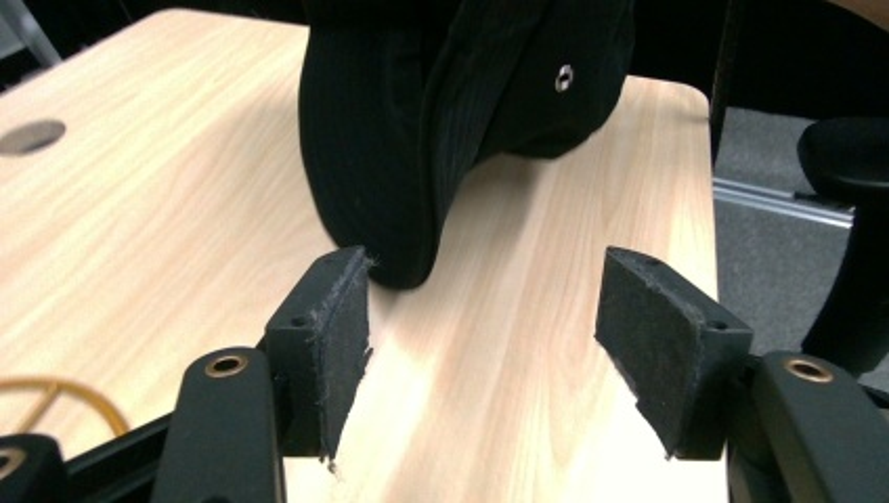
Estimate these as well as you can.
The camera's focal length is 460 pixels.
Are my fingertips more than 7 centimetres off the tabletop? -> yes
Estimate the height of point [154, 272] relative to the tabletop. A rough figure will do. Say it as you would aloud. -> zero centimetres
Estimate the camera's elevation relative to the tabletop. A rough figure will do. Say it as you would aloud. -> twenty-one centimetres
